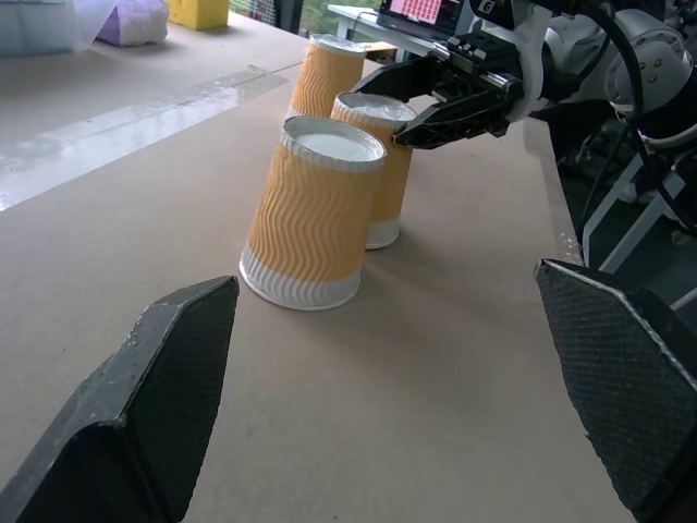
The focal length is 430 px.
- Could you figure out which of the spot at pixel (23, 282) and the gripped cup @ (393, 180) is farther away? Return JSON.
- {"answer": "gripped cup @ (393, 180)"}
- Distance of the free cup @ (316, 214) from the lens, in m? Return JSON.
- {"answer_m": 0.202}
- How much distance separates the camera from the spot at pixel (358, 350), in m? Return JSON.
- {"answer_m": 0.215}
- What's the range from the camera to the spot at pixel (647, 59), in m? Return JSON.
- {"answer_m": 0.329}
